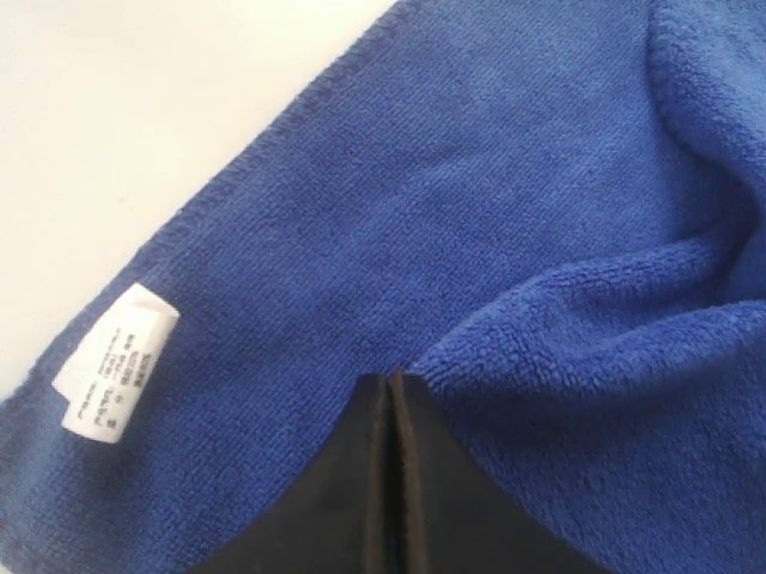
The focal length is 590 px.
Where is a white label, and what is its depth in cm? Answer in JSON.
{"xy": [102, 379], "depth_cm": 11.7}
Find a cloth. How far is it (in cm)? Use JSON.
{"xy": [506, 203], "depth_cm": 14.5}
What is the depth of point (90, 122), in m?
0.14
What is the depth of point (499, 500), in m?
0.07
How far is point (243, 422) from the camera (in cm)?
12.8
